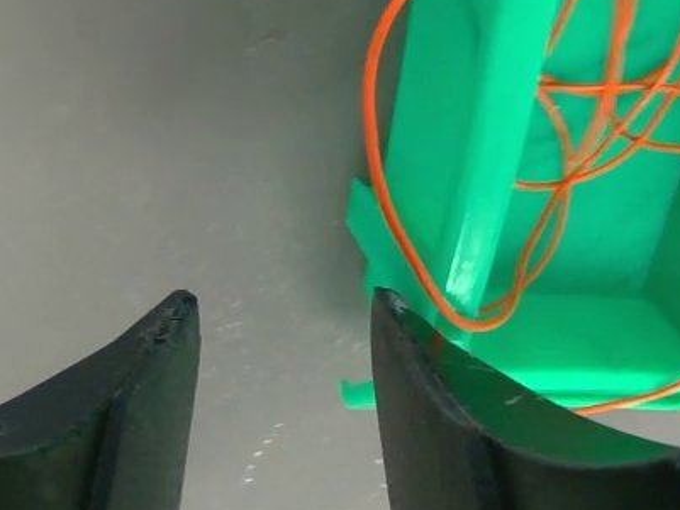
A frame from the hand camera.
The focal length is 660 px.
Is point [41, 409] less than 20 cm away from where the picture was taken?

Yep

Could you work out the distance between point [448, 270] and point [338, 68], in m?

Around 0.082 m, point to point.

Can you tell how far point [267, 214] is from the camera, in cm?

The camera is 20.5 cm from point [267, 214].

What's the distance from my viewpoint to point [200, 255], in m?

Estimated at 0.206 m.

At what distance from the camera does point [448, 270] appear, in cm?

Somewhere near 13.7 cm.

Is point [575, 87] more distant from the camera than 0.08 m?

Yep

